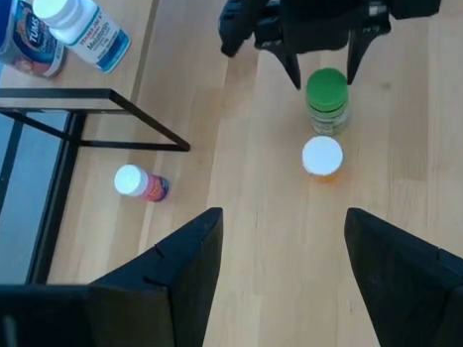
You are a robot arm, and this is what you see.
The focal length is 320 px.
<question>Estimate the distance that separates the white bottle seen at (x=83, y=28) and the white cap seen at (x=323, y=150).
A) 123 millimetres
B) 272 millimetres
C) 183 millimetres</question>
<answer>B</answer>
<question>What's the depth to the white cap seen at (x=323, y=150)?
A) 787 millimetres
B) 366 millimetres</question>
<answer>B</answer>
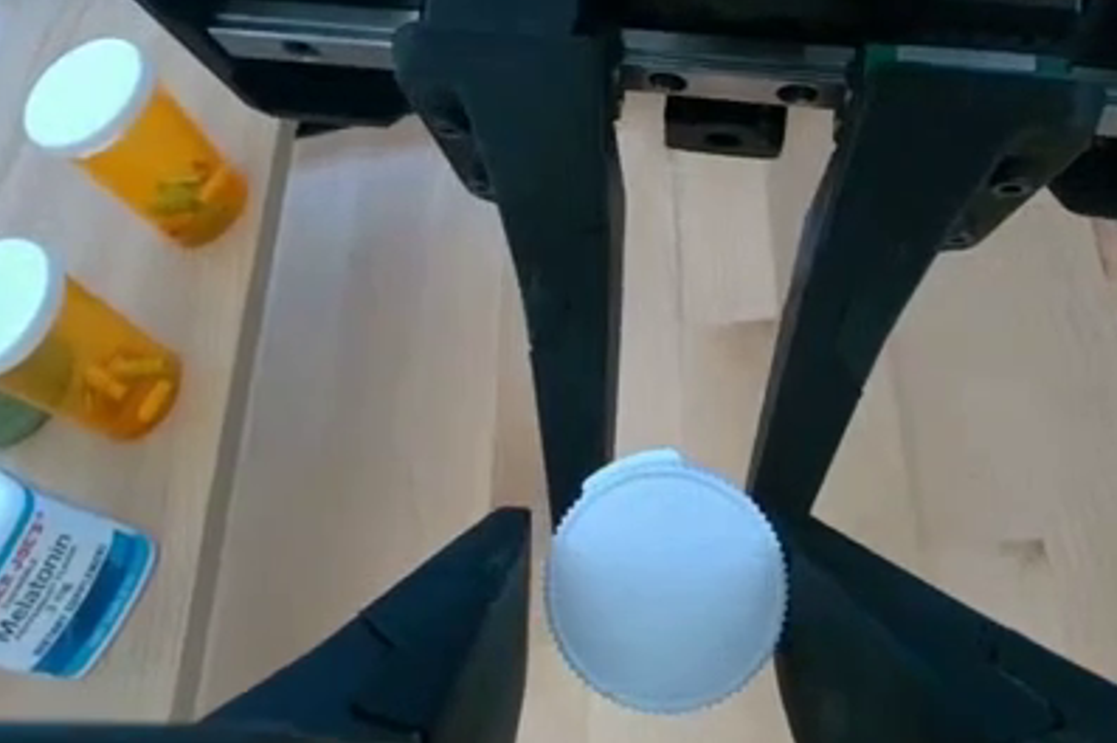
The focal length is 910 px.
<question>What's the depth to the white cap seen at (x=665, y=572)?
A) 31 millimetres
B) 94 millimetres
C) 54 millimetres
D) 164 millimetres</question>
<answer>B</answer>
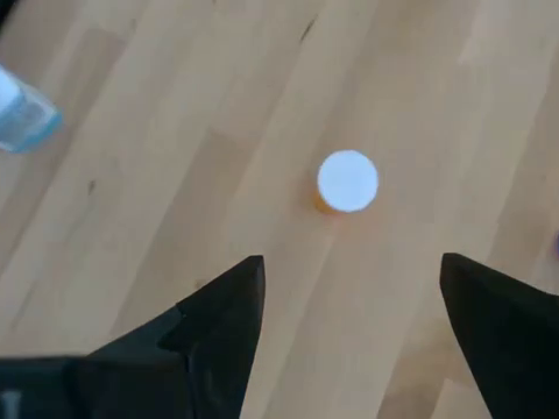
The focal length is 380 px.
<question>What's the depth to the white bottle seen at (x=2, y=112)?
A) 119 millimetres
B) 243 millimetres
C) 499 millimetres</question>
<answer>B</answer>
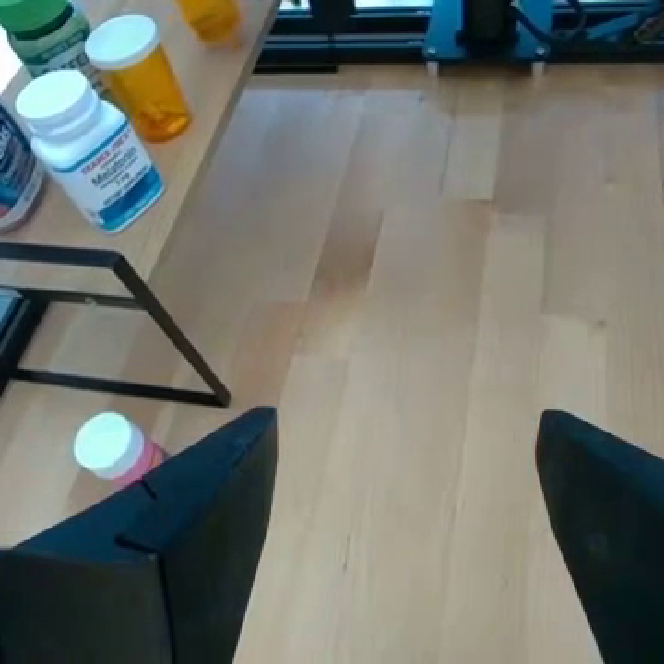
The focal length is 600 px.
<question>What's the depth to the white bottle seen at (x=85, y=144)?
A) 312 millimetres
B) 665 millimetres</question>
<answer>A</answer>
